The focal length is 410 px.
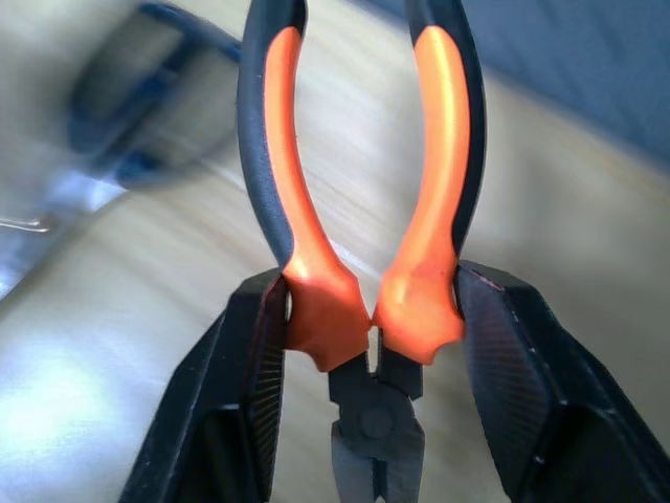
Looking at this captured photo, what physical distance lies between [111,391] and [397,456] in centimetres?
10.4

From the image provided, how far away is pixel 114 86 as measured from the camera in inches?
6.67

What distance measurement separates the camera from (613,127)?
0.553 feet

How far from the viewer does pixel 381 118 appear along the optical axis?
16.9 cm

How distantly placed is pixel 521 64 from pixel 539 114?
1.00 inches

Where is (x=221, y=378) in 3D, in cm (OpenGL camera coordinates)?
(-1.7, -1.9, -6.2)

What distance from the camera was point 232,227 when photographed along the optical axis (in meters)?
0.156

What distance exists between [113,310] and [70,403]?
34mm

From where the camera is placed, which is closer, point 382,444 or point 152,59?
point 382,444

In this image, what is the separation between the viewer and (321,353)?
8.9 cm

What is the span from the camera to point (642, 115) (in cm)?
16.4

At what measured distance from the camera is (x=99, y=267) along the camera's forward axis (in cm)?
15.2

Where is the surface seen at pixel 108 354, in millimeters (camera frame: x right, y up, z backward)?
(-78, -36, -143)

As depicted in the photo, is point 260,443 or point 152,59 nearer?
point 260,443

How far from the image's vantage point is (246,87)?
0.089 meters

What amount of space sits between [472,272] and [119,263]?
127 millimetres

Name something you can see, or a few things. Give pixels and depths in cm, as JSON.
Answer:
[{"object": "orange-handled pliers", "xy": [440, 157], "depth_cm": 9.0}]

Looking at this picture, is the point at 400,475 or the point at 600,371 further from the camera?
the point at 400,475
